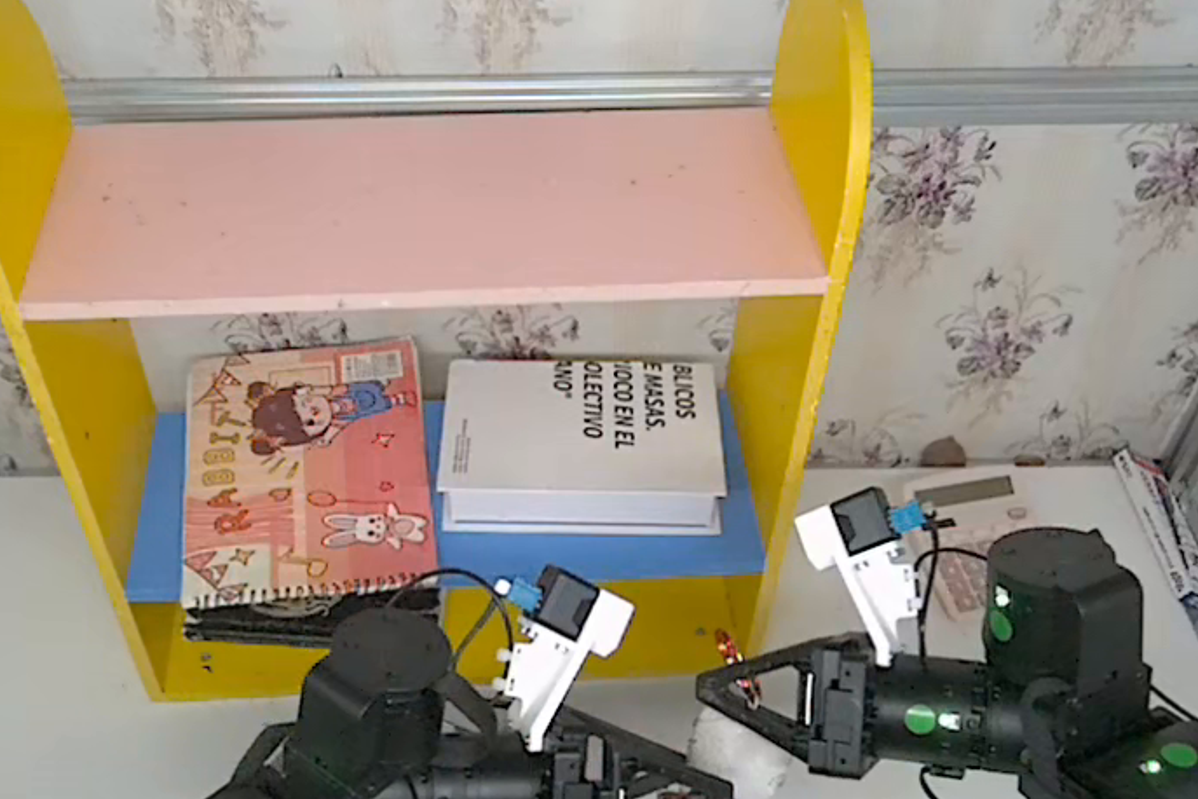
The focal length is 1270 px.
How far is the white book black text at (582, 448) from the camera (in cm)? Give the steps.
Opposite edges: (442, 448), (722, 448)
Real span ≈ 21.9 cm
Apparent span = 722 − 442 = 280 px
Depth = focal length × real span / apparent span = 1270 × 21.9 / 280 = 99.3 cm
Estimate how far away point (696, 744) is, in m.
0.710
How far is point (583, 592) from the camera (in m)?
0.651
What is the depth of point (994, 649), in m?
0.617
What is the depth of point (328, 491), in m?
1.012
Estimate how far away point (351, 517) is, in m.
0.991
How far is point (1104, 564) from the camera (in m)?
0.589
